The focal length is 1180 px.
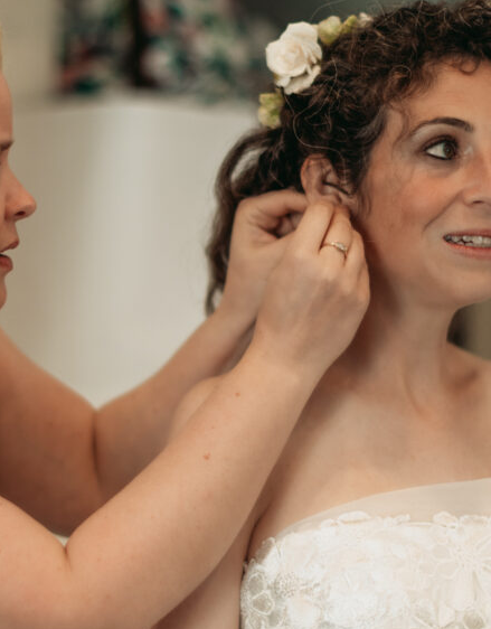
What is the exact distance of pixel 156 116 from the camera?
2.70 metres

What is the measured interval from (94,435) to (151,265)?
1089 millimetres

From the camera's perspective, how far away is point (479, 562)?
4.32 feet

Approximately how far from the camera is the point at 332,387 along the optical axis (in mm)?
1445

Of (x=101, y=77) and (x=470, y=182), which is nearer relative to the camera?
(x=470, y=182)

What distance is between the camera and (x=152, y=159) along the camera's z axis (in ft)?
8.87

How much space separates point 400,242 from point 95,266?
1421mm

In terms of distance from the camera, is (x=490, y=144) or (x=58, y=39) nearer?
(x=490, y=144)

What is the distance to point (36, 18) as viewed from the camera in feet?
10.4

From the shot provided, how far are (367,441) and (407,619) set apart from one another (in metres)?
0.23

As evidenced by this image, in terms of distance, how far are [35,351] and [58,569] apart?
1.72m

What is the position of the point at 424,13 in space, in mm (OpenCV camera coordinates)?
(215, -361, 1432)

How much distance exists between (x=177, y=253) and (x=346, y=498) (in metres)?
1.42

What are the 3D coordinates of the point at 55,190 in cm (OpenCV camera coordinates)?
(-44, -28, 273)

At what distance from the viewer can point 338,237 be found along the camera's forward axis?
1263mm

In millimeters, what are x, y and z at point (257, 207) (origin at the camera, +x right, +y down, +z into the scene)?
(15, -132, 1459)

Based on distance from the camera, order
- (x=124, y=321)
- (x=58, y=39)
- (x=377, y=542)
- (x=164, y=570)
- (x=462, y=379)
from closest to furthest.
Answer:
(x=164, y=570) → (x=377, y=542) → (x=462, y=379) → (x=124, y=321) → (x=58, y=39)

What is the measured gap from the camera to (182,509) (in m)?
1.10

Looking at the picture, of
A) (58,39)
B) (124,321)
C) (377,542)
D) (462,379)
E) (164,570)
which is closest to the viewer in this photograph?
(164,570)

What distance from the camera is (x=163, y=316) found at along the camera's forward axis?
2693 mm

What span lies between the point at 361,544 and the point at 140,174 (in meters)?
1.57

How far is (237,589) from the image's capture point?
1.29m

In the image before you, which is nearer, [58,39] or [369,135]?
[369,135]
